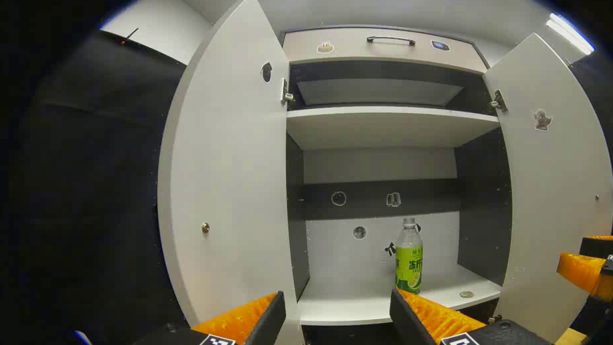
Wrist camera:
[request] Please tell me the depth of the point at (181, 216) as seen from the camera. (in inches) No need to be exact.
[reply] approx. 5 inches
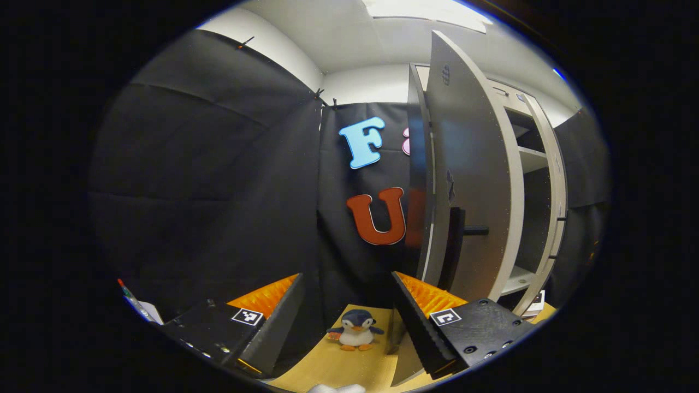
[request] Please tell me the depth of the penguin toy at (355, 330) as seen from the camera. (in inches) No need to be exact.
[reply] approx. 18 inches
